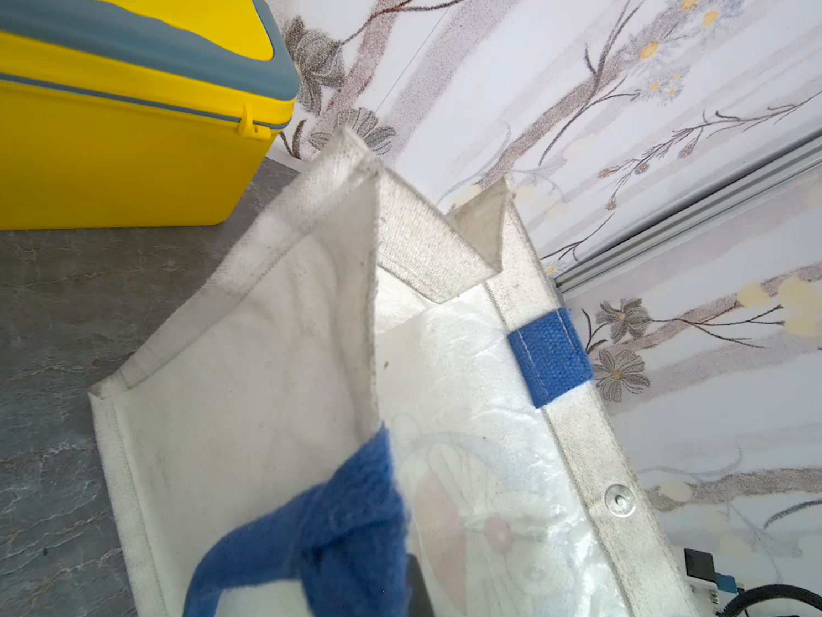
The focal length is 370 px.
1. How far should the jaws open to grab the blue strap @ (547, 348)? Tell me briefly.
I'd estimate 34 millimetres.
